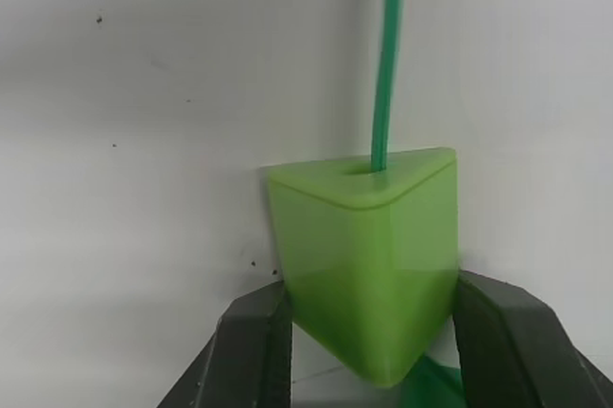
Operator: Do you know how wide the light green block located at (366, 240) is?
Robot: 0.03 m, roughly.
